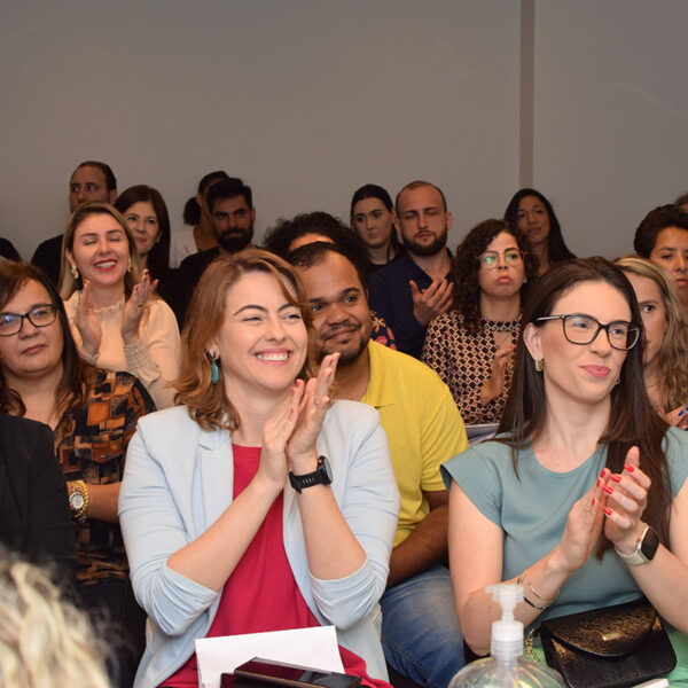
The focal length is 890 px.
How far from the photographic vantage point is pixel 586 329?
185cm

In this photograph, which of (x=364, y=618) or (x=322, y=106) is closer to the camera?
(x=364, y=618)

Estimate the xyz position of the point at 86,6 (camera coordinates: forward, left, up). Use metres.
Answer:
(5.56, 1.60, 2.10)

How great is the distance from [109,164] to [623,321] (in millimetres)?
4395

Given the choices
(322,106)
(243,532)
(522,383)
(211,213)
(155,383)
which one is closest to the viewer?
(243,532)

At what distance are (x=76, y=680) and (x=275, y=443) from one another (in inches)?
50.3

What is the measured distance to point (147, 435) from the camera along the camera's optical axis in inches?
74.2

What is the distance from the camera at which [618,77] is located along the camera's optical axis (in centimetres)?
572

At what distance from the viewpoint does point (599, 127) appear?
575 cm

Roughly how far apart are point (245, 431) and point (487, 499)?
54 centimetres

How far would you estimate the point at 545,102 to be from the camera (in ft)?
19.1

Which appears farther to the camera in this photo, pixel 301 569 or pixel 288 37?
pixel 288 37

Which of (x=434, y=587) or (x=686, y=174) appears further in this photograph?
(x=686, y=174)

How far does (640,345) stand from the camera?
73.9 inches

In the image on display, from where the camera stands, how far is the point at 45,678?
0.38 m

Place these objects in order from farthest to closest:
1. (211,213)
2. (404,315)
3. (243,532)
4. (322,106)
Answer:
1. (322,106)
2. (211,213)
3. (404,315)
4. (243,532)

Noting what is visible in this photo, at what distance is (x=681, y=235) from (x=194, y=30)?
349 cm

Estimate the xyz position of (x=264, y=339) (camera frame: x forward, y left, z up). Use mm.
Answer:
(1921, 171, 9)

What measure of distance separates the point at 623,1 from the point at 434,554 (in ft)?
15.2

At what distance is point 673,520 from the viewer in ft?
5.58

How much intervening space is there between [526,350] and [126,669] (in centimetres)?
108

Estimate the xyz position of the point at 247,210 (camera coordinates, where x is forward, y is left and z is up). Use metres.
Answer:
(4.96, 0.54, 0.74)

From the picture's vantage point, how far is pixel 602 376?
1.82 metres
